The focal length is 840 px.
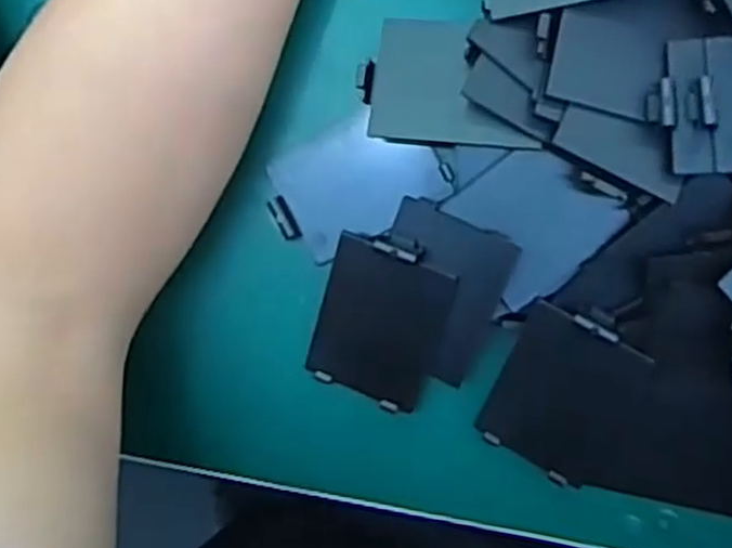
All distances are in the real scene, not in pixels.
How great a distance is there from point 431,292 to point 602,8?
0.11 m

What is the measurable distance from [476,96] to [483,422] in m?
0.12

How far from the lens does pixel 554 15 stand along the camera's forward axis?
0.27m

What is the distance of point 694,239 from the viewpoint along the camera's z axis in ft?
0.92

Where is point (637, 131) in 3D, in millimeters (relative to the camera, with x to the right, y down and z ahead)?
(90, -47, 275)

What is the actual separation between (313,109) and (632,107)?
4.56 inches

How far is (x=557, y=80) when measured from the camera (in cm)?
27.4

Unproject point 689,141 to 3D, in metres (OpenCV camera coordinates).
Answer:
(0.105, -0.043, 0.271)

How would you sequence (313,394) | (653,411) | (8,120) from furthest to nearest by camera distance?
(313,394)
(653,411)
(8,120)

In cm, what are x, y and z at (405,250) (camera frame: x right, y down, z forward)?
(1.4, -0.8, 29.4)

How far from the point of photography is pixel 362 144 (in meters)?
0.32

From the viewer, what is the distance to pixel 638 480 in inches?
12.11

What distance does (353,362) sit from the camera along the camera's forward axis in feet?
1.04

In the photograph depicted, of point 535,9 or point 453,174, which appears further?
point 453,174

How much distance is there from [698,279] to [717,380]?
0.04 m

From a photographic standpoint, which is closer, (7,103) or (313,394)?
(7,103)

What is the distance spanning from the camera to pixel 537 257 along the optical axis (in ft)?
0.98

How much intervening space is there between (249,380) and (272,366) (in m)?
0.01

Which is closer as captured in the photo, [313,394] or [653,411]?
[653,411]

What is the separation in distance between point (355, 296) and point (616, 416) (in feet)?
0.34

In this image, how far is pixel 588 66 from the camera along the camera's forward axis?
0.902ft

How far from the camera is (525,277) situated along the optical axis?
0.30 m

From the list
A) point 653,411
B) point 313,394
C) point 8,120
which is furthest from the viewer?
point 313,394
